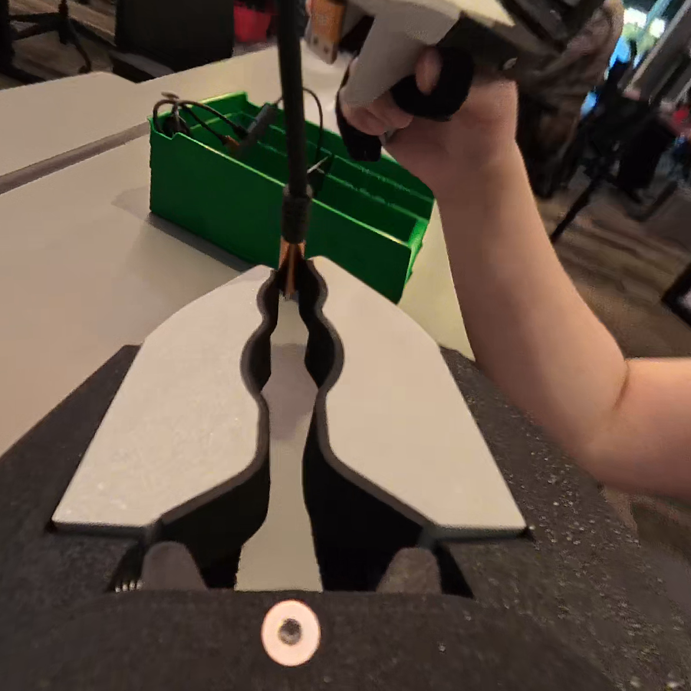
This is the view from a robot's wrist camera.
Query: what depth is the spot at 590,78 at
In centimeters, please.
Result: 193.9
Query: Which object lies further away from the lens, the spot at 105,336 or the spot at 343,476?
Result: spot at 105,336
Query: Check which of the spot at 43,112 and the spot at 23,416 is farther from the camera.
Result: spot at 43,112
